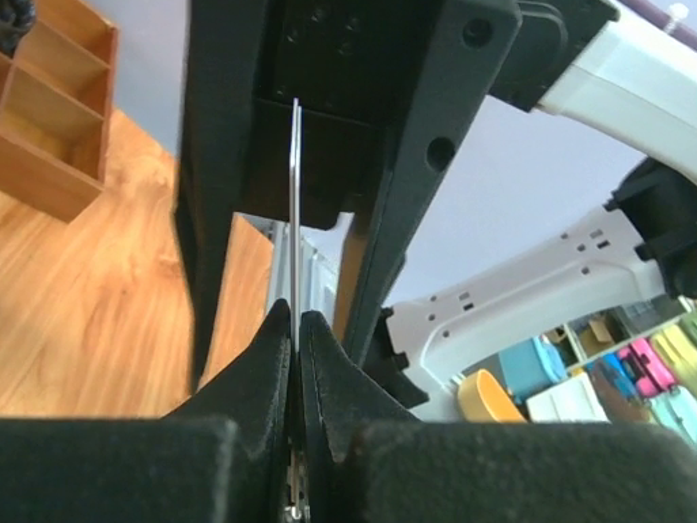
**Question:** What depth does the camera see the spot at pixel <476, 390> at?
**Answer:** I'd estimate 90.6 cm.

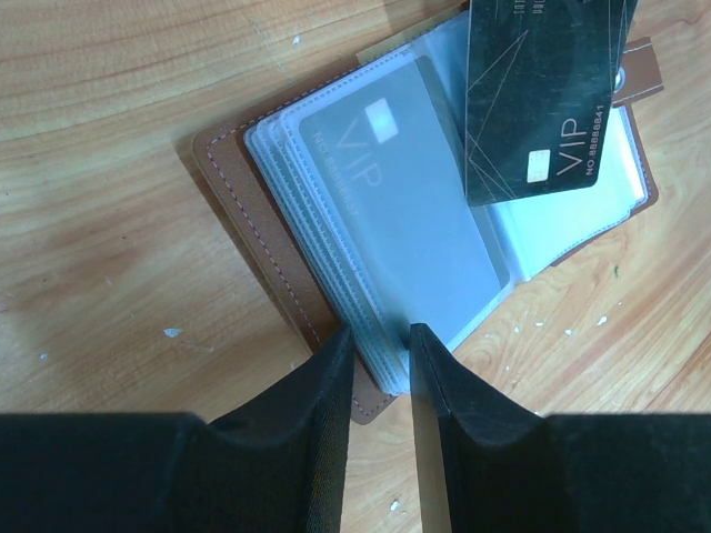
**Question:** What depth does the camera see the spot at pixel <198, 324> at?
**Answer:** I'd estimate 13.3 cm.

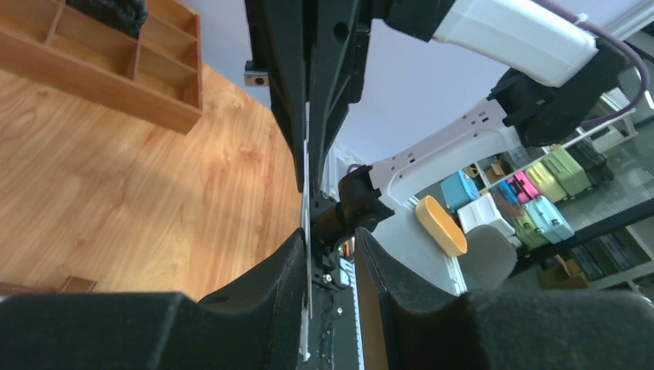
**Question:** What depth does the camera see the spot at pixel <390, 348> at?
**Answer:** I'd estimate 5.4 cm.

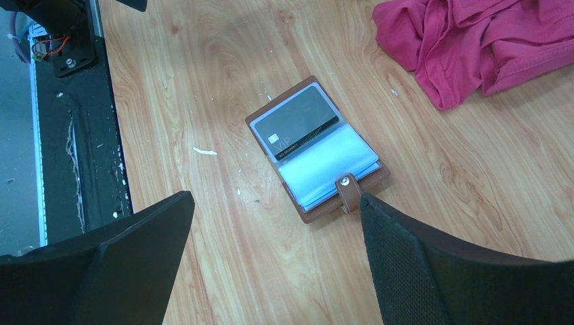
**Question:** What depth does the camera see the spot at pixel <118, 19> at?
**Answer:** I'd estimate 46.8 cm.

